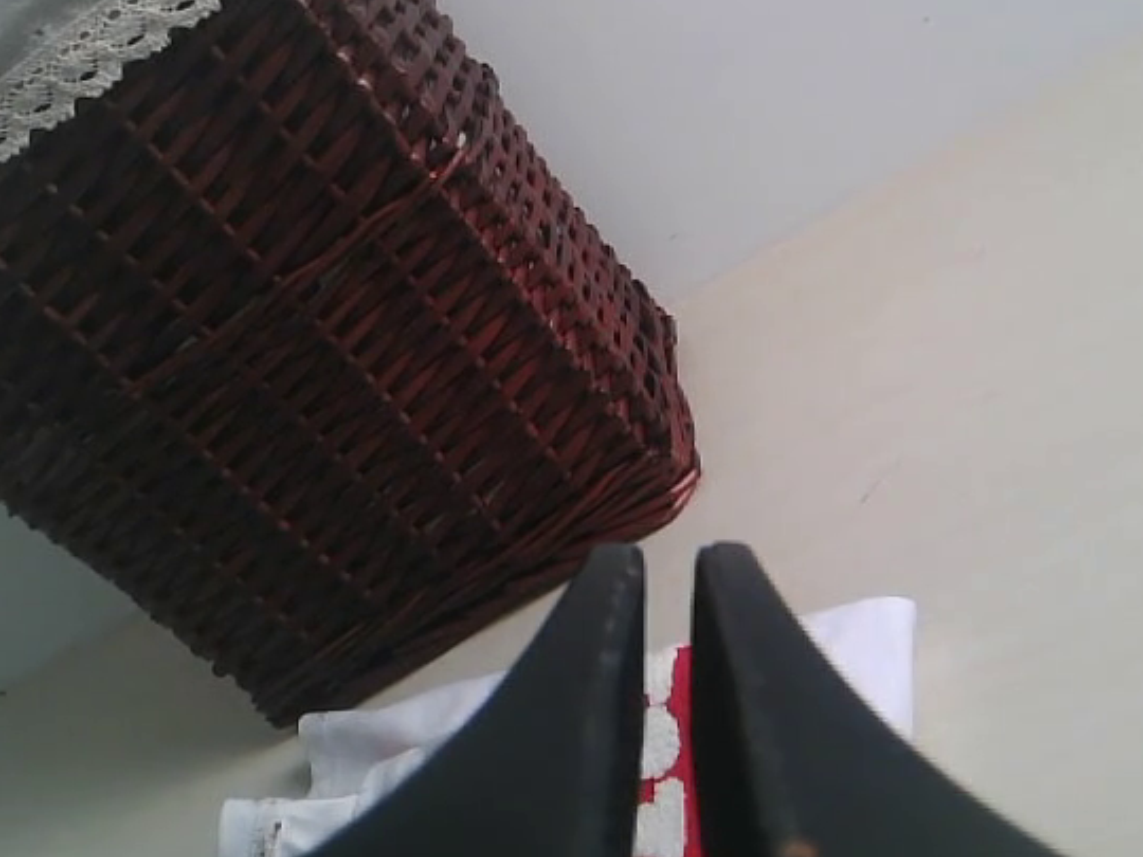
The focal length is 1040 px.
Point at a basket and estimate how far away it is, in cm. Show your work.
Pixel: (335, 386)
Endpoints: (104, 93), (485, 622)
Size in the image = sqrt((485 - 104)^2 + (622 - 93)^2) = 652 px
True size: about 30.7 cm
Depth = focal length * true size / size in the image = 1040 * 30.7 / 652 = 49.0 cm
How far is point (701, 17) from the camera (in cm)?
63.8
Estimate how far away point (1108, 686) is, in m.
0.316
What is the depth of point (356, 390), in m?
0.484
